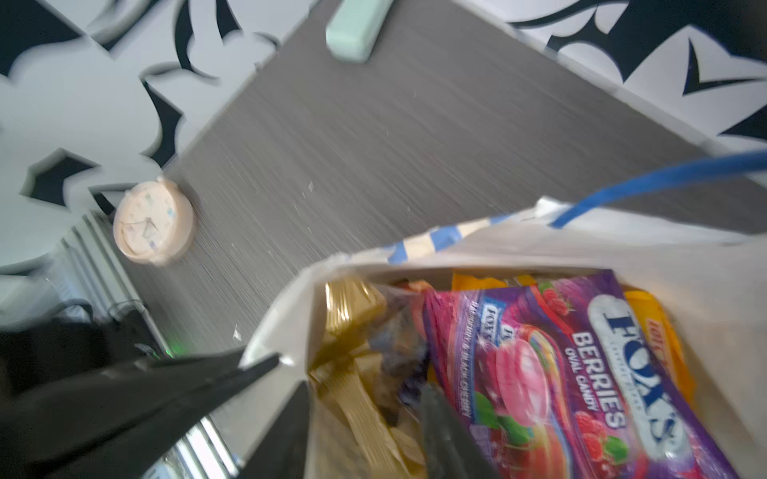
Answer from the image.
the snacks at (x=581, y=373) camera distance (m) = 0.177
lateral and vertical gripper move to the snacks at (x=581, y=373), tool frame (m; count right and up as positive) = (0.143, -0.065)
